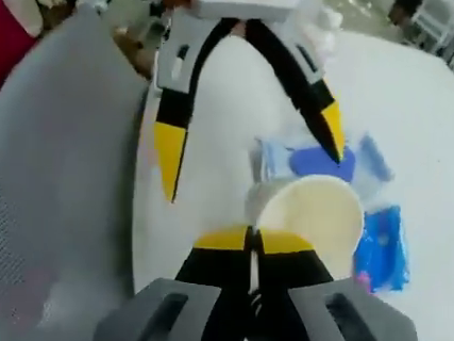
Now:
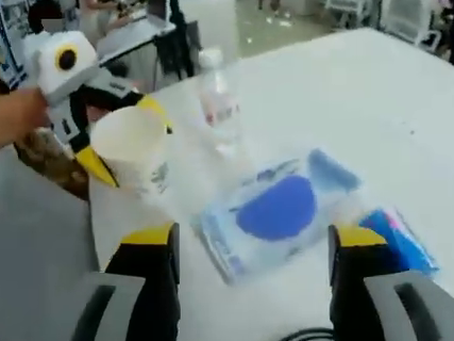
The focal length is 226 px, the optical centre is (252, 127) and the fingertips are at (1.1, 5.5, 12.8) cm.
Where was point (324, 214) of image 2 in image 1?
[357, 189]
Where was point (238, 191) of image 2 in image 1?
[298, 135]
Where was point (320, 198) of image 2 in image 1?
[358, 174]
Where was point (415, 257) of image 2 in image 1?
[399, 262]
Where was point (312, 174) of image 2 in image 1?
[359, 152]
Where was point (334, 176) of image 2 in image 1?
[375, 162]
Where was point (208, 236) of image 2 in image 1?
[264, 160]
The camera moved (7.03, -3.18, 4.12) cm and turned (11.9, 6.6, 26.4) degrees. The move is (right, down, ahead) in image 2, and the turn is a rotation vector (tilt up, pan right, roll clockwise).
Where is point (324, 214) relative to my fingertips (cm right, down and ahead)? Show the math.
Match in image 1: (357, 189)
Lens distortion: too large to triangulate
Estimated depth ~ 27.0 cm
Right of the camera ~ 9.5 cm
Down from the camera ~ 11.4 cm
Offset = (right, down, depth) - fingertips = (9.5, 11.4, 27.0) - (1.1, 5.5, 12.8) = (8.4, 5.9, 14.2) cm
If I closed now, would that point be between the fingertips? no
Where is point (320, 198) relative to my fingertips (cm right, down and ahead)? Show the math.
Match in image 1: (358, 174)
Lens distortion: too large to triangulate
Estimated depth ~ 28.8 cm
Right of the camera ~ 9.3 cm
Down from the camera ~ 9.7 cm
Offset = (right, down, depth) - fingertips = (9.3, 9.7, 28.8) - (1.1, 5.5, 12.8) = (8.2, 4.2, 16.0) cm
If I closed now, would that point be between the fingertips? no
